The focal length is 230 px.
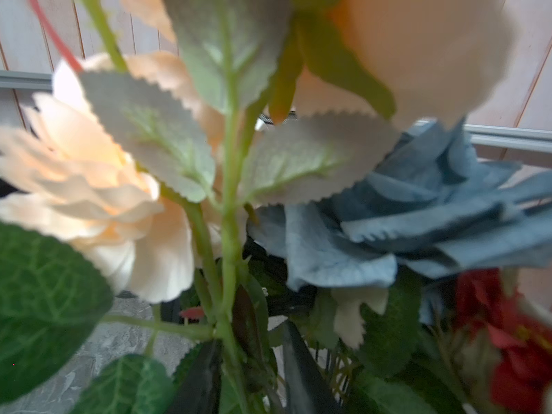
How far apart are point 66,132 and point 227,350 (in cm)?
8.4

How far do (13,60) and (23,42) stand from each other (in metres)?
0.042

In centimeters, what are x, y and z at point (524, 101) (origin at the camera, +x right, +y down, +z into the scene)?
(41.8, -16.8, 44.1)

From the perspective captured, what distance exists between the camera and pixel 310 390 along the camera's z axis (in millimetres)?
62

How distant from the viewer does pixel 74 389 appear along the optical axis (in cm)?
33.5

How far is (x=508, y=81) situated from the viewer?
1.464ft

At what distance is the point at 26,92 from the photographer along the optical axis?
436 mm

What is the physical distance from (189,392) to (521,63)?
24.88 inches

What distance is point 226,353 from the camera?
72mm

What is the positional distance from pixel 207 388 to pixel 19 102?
2.300 ft

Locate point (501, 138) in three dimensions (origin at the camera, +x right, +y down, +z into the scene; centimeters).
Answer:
(37.7, -10.8, 43.4)

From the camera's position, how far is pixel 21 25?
0.407m

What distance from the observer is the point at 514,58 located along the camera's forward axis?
43.6 centimetres

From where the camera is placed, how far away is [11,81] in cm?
40.1

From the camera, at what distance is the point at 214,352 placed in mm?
72

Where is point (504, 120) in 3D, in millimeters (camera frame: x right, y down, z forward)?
(404, -144, 460)
